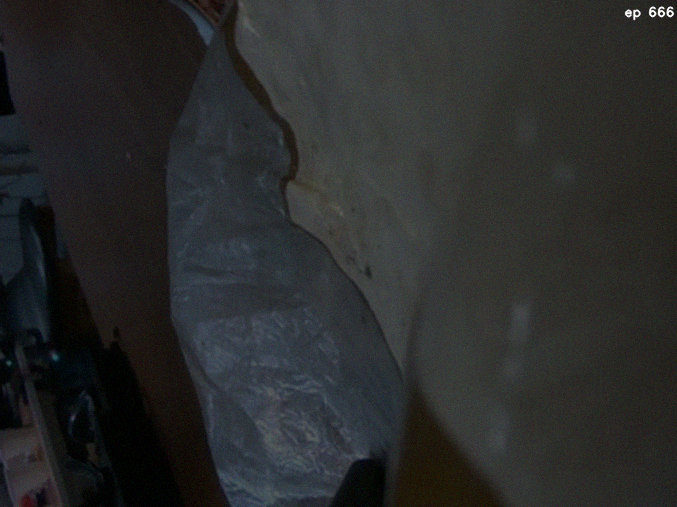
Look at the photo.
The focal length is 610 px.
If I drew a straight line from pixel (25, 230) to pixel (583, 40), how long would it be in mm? Around 2333 mm
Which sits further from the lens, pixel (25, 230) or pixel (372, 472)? Pixel (25, 230)
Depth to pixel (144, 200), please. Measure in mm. Around 319 mm
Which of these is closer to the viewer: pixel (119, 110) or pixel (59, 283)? Pixel (119, 110)
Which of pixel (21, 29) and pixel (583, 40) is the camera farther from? Pixel (21, 29)
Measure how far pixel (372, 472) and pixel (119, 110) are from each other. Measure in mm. Around 289 mm
